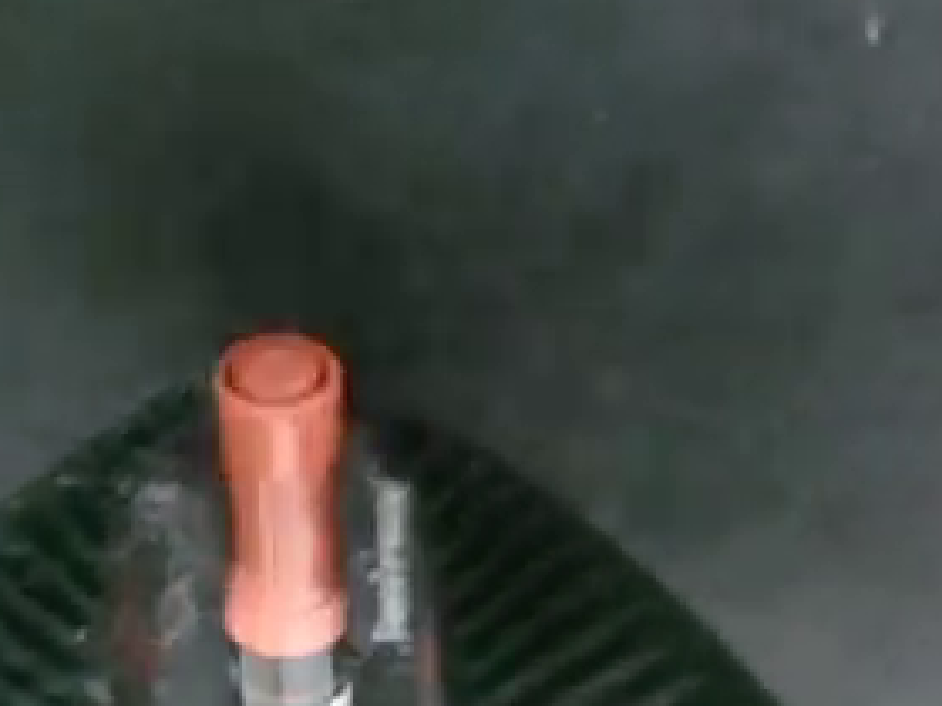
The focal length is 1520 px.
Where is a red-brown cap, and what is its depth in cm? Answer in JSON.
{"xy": [280, 468], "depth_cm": 12.0}
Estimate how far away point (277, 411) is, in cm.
11.9
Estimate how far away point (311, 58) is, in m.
0.112
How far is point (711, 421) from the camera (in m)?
0.128
